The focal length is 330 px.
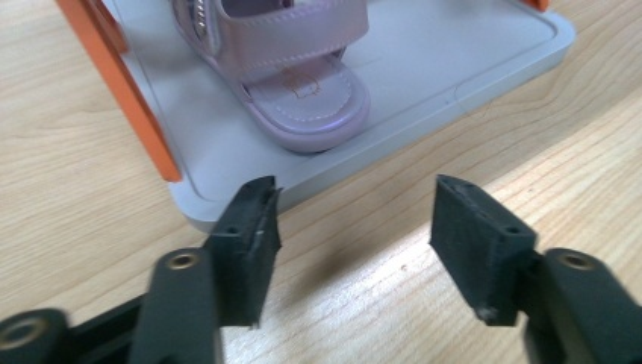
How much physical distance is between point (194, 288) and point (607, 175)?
0.179 metres

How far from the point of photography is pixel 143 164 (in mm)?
163

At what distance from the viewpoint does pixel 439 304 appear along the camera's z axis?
4.78 inches

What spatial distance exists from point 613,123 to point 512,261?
15.2cm

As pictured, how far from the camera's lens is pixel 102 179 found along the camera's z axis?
0.159 metres

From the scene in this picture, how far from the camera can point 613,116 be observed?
0.168 meters

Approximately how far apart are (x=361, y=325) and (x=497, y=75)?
145 millimetres

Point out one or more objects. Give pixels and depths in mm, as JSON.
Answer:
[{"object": "pale pink sandal", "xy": [299, 72], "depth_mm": 158}, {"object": "grey base tray", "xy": [423, 84], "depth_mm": 174}]

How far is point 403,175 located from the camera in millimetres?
153

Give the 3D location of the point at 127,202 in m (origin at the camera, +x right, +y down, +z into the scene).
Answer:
(-0.090, 0.009, 0.152)

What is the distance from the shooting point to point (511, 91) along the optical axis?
18.0cm

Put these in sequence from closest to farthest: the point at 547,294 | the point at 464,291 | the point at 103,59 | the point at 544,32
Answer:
the point at 547,294, the point at 464,291, the point at 103,59, the point at 544,32

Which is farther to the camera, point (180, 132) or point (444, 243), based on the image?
point (180, 132)

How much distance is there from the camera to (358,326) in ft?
0.390

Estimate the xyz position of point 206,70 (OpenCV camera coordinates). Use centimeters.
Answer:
(-6.5, -6.4, 18.7)

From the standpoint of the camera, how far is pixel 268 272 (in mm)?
88

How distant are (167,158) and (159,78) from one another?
0.072m

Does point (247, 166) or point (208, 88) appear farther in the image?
point (208, 88)
